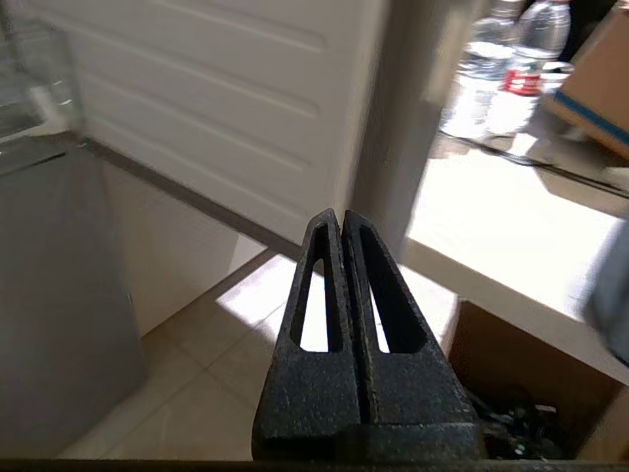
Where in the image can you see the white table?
(505, 222)

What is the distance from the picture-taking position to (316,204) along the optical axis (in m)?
0.412

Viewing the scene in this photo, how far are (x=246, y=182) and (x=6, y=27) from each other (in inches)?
14.78

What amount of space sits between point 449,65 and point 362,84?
81mm

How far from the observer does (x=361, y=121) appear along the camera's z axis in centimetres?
34.5

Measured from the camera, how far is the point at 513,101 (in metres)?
0.701

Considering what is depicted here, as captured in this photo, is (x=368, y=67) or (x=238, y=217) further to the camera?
(x=238, y=217)

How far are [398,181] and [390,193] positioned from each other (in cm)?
1.4

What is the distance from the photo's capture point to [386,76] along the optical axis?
33.6cm

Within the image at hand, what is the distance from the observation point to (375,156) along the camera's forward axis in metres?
0.387

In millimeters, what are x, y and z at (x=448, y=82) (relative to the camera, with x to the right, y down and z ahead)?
(113, -130, 358)

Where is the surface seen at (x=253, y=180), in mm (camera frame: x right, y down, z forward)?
(-64, -58, 439)

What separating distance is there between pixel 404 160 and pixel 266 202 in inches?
5.83

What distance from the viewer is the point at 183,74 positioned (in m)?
0.407

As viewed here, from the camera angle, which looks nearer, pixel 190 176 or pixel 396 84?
pixel 396 84

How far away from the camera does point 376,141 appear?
1.234 ft

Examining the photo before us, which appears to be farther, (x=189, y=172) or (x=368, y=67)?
(x=189, y=172)

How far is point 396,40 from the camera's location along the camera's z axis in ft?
1.053
